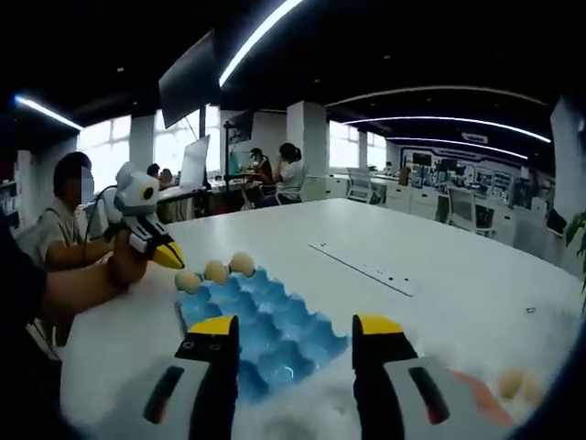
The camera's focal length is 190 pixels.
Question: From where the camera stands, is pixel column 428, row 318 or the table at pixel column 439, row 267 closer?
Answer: pixel column 428, row 318

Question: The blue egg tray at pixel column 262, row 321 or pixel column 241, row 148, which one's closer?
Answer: blue egg tray at pixel column 262, row 321

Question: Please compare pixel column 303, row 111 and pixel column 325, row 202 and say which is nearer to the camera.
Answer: pixel column 325, row 202

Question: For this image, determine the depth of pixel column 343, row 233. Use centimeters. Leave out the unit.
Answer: 56.9

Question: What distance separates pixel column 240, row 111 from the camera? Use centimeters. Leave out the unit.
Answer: 415.2

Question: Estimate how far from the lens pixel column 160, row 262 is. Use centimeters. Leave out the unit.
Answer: 23.3

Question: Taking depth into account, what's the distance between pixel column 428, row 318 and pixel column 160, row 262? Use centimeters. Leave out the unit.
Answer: 40.4

